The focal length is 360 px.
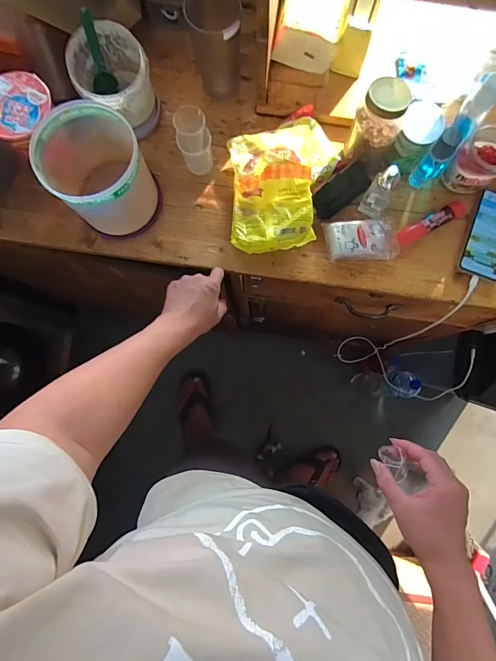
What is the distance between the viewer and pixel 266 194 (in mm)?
608

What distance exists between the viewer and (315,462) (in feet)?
4.409

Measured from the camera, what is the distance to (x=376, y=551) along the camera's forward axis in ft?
1.812

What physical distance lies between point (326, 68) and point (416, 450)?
0.640 metres

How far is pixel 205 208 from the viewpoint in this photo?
0.643m

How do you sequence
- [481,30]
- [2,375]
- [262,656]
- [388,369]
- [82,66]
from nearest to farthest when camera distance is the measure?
[262,656] < [82,66] < [481,30] < [388,369] < [2,375]

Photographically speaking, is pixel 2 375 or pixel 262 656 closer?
pixel 262 656

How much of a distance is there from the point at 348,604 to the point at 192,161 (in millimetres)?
630

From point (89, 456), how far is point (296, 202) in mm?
479

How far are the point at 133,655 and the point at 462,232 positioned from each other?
71.8 cm

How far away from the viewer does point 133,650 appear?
16.5cm

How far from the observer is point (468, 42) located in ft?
2.198

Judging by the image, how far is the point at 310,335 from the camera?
4.660ft

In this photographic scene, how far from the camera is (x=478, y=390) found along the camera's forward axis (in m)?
0.863

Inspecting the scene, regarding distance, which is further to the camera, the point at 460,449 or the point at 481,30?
the point at 460,449

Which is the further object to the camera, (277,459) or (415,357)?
(277,459)

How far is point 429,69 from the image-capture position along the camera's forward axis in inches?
25.65

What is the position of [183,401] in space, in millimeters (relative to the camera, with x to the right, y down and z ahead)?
(-240, 271, 1371)

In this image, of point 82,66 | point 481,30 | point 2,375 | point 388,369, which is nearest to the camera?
point 82,66

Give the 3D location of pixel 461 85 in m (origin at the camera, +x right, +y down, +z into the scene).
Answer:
(0.372, -0.424, 0.629)

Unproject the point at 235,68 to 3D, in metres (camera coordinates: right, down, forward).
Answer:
(-0.019, -0.449, 0.642)

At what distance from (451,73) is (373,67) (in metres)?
0.136

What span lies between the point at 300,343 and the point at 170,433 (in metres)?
0.604
